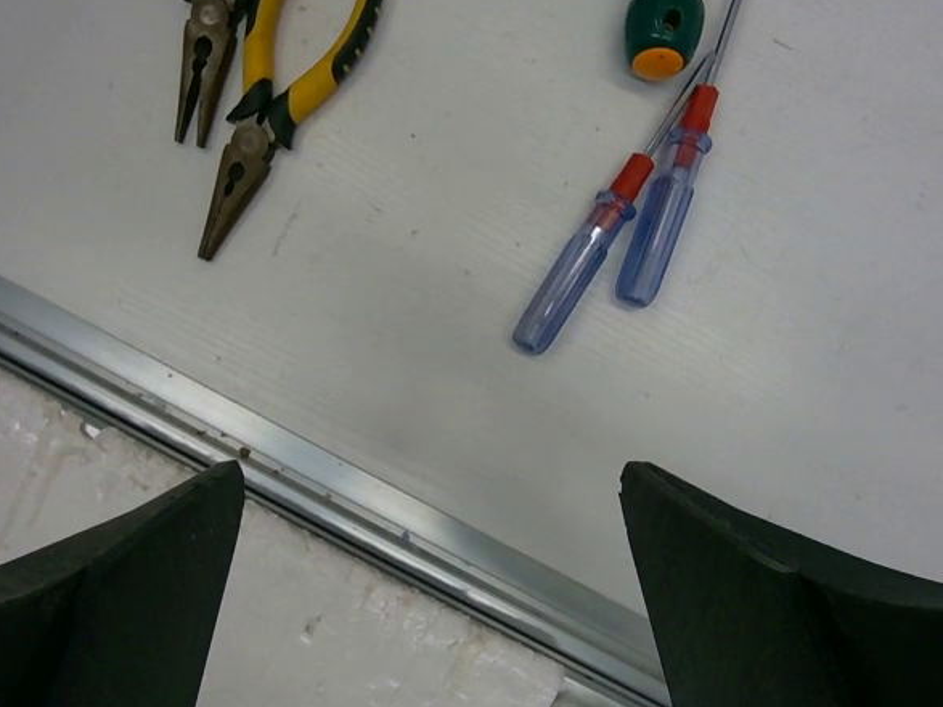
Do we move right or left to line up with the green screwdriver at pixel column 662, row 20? right
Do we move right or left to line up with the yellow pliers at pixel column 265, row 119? left
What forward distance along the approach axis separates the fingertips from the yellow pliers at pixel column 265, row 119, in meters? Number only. 0.21
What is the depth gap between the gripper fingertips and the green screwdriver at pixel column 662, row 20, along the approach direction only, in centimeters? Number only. 21
